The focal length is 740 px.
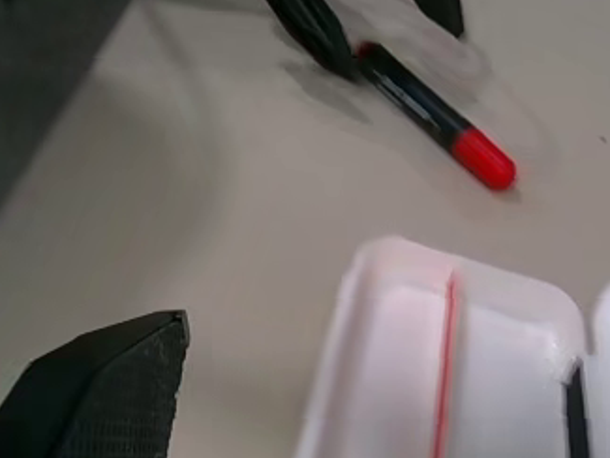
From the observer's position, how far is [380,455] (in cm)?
23.2

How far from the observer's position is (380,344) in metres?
0.265

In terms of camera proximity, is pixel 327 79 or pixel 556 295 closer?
pixel 556 295

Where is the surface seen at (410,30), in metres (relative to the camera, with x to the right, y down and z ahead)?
(0.064, -0.119, 0.448)

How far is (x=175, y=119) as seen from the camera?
13.20 inches

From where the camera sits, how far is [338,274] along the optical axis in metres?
0.284

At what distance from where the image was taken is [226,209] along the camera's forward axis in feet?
0.979

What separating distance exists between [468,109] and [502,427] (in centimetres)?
20.0

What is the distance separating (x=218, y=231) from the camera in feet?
0.947

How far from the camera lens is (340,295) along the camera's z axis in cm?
27.5

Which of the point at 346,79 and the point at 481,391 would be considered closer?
the point at 481,391

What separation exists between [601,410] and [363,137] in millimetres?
170

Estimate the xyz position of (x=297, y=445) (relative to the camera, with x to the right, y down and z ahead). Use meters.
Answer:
(-0.002, 0.068, 0.228)

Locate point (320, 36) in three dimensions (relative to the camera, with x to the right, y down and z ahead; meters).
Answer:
(0.008, -0.094, 0.368)

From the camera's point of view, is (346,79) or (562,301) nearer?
(562,301)

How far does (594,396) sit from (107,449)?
22.1 centimetres

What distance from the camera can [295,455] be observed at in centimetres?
22.6

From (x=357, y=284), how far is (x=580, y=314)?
89 mm

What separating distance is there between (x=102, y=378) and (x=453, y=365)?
205 mm

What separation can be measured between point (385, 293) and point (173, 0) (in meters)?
0.224

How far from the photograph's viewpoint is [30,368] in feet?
0.250
